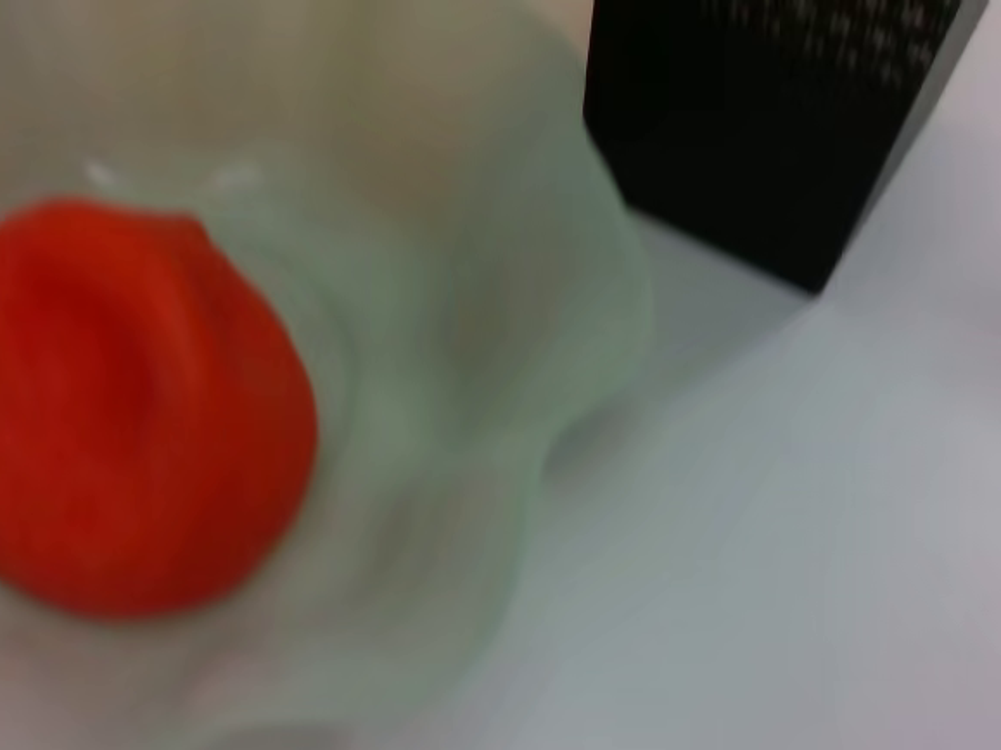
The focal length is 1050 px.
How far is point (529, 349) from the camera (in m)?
0.234
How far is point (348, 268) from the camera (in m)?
0.284
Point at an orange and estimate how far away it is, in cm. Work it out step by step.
Location: (104, 406)
Edges: (58, 607), (170, 215)
Apparent size = √((170 − 58)² + (607 − 215)²) = 408 px
True size ≈ 8.9 cm
Distance = focal length × true size / apparent size = 1050 × 8.9 / 408 = 22.9 cm
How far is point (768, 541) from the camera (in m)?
0.245
